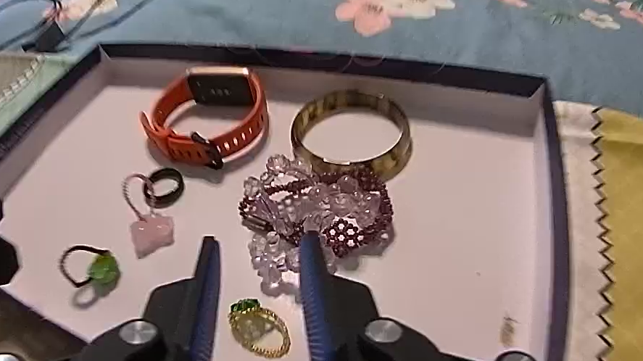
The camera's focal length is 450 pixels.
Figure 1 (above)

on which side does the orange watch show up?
left

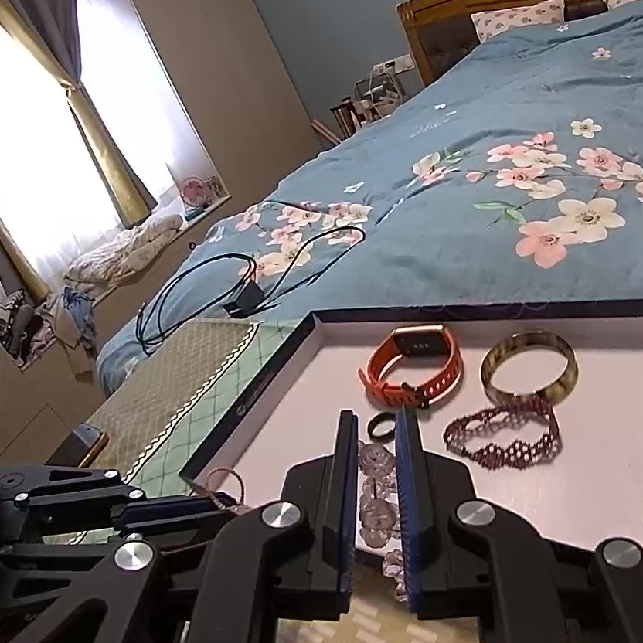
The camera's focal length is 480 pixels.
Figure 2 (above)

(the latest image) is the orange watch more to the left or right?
right

